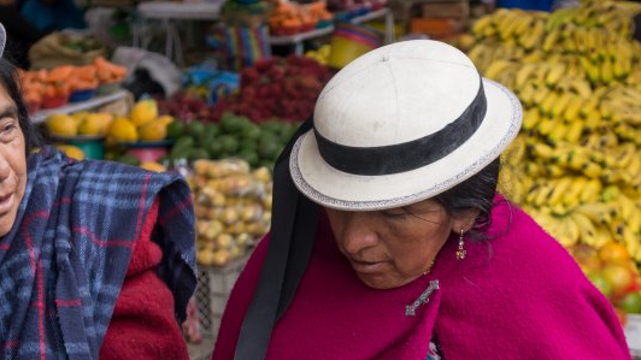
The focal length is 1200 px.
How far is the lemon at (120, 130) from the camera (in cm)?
625.0
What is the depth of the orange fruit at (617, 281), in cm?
435.5
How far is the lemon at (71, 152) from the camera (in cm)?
595.3
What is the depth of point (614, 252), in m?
4.574
